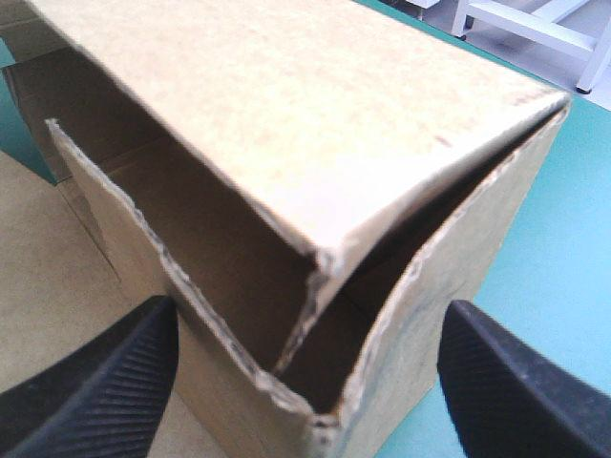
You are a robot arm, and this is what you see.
Next target the box @ (331, 180): what gripper-frame move gets the fingertips there in centimetres?
The arm brings its fingertips to the box @ (331, 180) by translating the gripper 0.4 centimeters to the right, 4.3 centimeters up and 0.7 centimeters back.
